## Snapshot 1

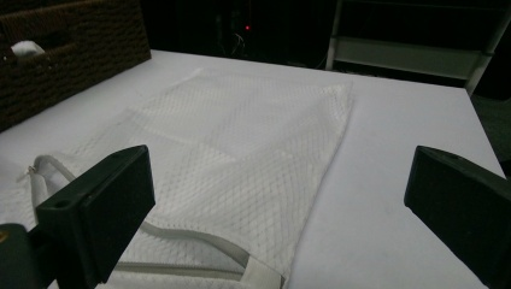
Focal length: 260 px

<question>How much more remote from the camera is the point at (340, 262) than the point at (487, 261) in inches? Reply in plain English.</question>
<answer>About 4.7 in further away.</answer>
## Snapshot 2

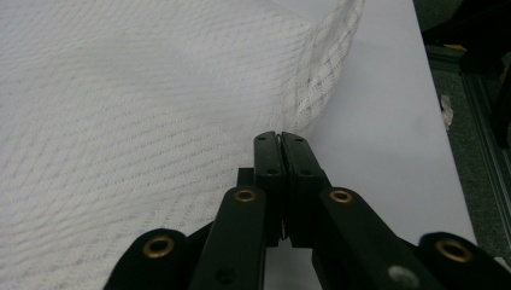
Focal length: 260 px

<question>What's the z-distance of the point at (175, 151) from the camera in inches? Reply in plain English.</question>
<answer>Depth: 5.5 in.</answer>
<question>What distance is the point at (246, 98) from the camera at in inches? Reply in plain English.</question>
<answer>Depth: 6.7 in.</answer>
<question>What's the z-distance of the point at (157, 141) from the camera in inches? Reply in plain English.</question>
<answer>About 5.8 in.</answer>
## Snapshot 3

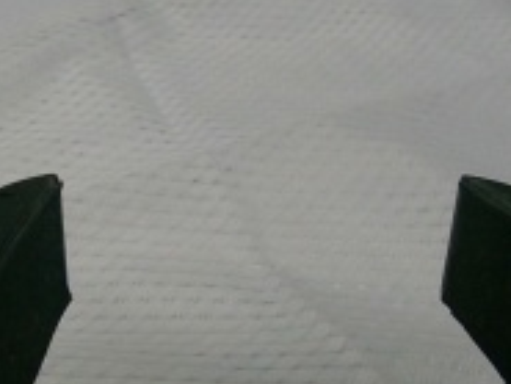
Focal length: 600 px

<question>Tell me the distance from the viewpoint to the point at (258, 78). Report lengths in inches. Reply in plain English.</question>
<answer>It's roughly 10.4 in from the lens.</answer>
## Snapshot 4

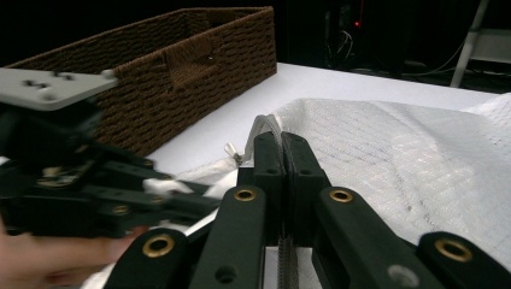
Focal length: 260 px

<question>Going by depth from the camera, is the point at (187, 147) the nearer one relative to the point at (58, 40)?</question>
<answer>Yes.</answer>
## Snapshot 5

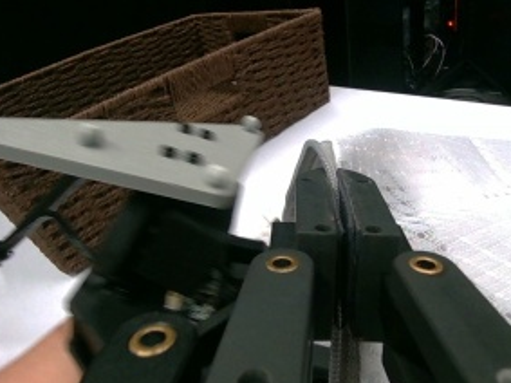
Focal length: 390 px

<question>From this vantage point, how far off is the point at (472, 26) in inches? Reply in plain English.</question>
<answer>I'd say 60.6 in.</answer>
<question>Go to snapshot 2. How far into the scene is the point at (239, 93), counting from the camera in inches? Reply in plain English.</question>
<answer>The point at (239, 93) sits about 6.8 in away.</answer>
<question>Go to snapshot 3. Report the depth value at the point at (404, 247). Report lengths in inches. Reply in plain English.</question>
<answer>I'd say 7.9 in.</answer>
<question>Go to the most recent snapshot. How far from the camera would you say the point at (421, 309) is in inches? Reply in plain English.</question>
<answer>Depth: 2.3 in.</answer>
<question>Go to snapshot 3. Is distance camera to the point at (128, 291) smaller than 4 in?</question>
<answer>No.</answer>
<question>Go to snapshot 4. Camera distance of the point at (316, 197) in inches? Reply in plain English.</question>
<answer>3.0 in or so.</answer>
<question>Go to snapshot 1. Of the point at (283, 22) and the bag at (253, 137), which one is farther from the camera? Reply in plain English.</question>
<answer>The more distant is the point at (283, 22).</answer>
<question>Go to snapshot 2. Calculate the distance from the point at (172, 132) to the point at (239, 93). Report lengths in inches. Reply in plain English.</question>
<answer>They're about 2.0 in apart.</answer>
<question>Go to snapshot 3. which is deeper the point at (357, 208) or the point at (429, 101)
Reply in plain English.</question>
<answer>The more distant is the point at (429, 101).</answer>
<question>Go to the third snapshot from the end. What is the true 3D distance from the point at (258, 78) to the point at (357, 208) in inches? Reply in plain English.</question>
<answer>Straight line: 3.3 in.</answer>
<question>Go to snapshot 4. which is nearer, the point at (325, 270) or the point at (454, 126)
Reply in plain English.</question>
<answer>The nearer one is the point at (325, 270).</answer>
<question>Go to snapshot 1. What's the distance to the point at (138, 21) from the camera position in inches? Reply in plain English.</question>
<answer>It's about 18.8 in away.</answer>
